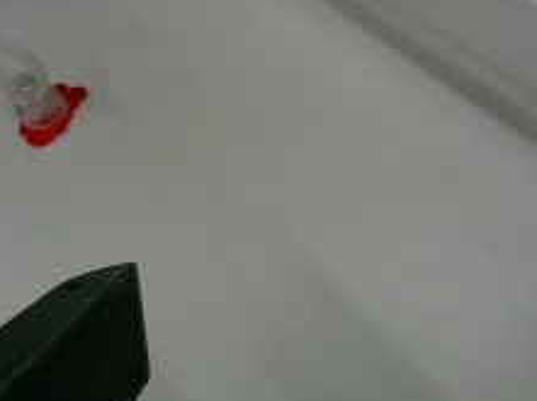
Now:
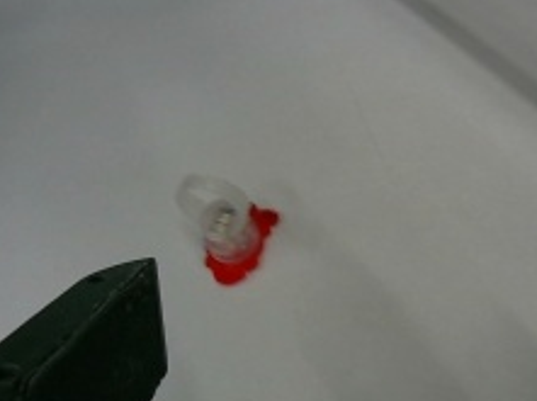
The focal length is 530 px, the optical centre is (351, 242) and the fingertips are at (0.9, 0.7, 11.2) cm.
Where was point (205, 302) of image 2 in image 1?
[16, 161]
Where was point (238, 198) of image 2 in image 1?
[36, 65]
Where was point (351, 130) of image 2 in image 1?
[155, 21]
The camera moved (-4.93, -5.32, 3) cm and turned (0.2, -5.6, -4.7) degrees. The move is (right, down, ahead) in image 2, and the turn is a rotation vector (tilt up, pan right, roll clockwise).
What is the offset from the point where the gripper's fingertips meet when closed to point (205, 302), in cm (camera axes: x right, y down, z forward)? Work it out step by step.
In image 1: (16, 161)
Lens distortion: small
With the camera's turn undone = (16, 161) rotated by (-0.2, 5.6, 4.7) degrees = (92, 143)
Shift in y = 143 − 302 = -159 px
Pixels from centre = 143 − 242 = -99 px
Depth = (focal length × move down − pixels from centre × move ahead) / shift = (530 × (-5.32) − (-99) × 3) / (-159) = (-2819.6 − (-297)) / (-159) = -2522.6 / (-159) = 15.9 cm
Right of the camera = (x − centre x) × depth / focal length = (205 − 351) × 15.9 / 530 = -4.4 cm
Down from the camera = (y − centre y) × depth / focal length = (302 − 242) × 15.9 / 530 = 1.8 cm
From the fingertips = (right, down, depth) − fingertips = (-4.4, 1.8, 15.9) − (0.9, 0.7, 11.2) = (-5.3, 1.1, 4.7) cm
Between the fingers? no
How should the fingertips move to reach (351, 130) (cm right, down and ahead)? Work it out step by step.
In image 1: (155, 21)
Lens distortion: small
With the camera's turn undone = (155, 21) rotated by (-0.2, 5.6, 4.7) degrees = (230, 17)
Shift in x = 230 − 351 = -121 px
Pixels from centre = 230 − 351 = -121 px
Depth = (focal length × move right − pixels from centre × move ahead) / shift = (530 × (-4.93) − (-121) × 3) / (-121) = (-2612.9 − (-363)) / (-121) = -2249.9 / (-121) = 18.6 cm
Right of the camera = (x − centre x) × depth / focal length = (351 − 351) × 18.6 / 530 = 0.0 cm
Down from the camera = (y − centre y) × depth / focal length = (130 − 242) × 18.6 / 530 = -3.9 cm
From the fingertips = (right, down, depth) − fingertips = (0.0, -3.9, 18.6) − (0.9, 0.7, 11.2) = (-0.9, -4.6, 7.4) cm
Between the fingers? no
